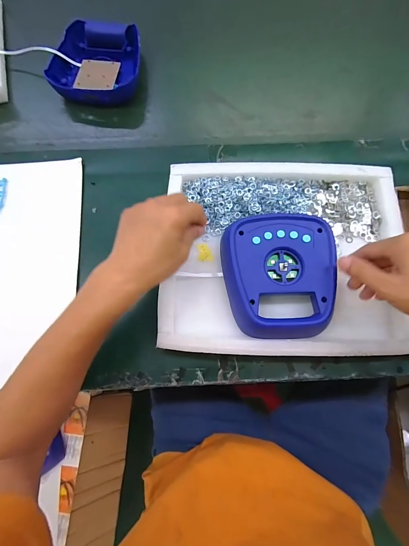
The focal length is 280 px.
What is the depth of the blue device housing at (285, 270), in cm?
40.0
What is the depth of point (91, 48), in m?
0.524
